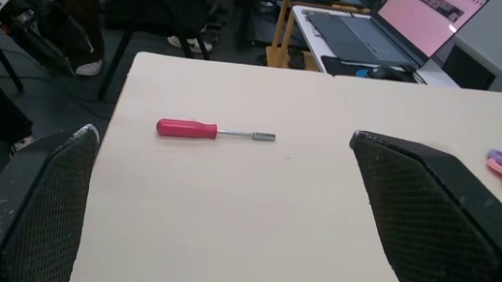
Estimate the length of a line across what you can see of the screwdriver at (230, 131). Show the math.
Physical span: about 17.5 cm
Endpoints: (156, 127), (274, 134)
Apparent span = sqrt((274 - 156)^2 + (134 - 127)^2) = 118 px
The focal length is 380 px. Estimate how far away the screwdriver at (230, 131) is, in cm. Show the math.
Depth = focal length * physical span / apparent span = 380 * 17.5 / 118 = 56.4 cm
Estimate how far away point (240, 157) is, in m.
0.528
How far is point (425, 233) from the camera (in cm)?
7.3
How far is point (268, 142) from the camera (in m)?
0.559
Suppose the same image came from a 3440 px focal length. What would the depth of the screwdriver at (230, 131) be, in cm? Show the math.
Depth = focal length * physical span / apparent span = 3440 * 17.5 / 118 = 510.2 cm
